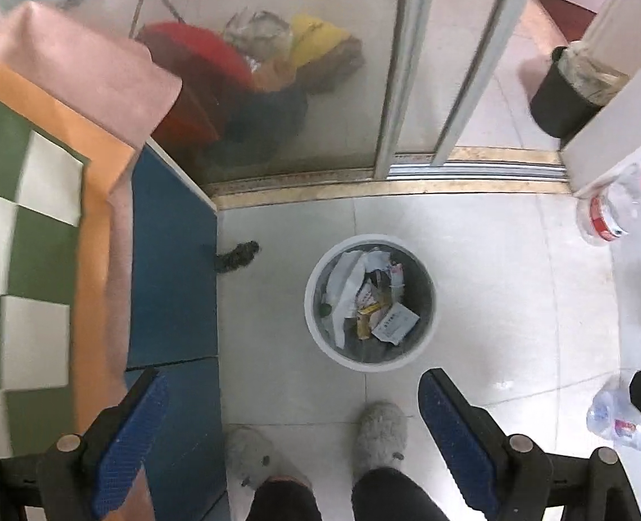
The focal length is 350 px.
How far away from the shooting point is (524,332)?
33.21 inches

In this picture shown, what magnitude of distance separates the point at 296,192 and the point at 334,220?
0.133m

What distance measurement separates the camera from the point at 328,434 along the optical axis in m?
0.807

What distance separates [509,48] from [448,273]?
1025 mm

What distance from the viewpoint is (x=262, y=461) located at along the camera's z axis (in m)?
0.756

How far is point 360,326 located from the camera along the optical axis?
0.699 m

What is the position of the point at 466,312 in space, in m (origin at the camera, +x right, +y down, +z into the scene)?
(0.397, 0.136, 0.864)

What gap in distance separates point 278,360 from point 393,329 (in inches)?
12.91

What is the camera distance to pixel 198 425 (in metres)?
0.604

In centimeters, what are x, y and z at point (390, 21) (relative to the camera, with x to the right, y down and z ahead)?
(11.2, -35.5, 41.8)

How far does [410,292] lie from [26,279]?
64.4 centimetres

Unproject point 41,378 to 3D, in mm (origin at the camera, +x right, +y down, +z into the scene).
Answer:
(-229, 97, 203)

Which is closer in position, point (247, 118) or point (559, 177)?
point (247, 118)

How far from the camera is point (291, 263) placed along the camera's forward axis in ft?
2.972

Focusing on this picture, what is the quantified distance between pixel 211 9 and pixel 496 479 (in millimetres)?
551

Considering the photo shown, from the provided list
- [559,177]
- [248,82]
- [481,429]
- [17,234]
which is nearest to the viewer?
[481,429]

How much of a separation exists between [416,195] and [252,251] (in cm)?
48.2

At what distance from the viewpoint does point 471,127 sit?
3.226 feet

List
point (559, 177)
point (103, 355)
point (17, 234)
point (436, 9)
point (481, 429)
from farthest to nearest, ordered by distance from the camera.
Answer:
point (559, 177), point (436, 9), point (103, 355), point (17, 234), point (481, 429)

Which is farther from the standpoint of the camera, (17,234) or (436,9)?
(436,9)

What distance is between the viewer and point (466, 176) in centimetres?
94.4

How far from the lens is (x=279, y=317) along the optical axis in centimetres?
87.5

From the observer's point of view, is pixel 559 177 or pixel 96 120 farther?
pixel 559 177
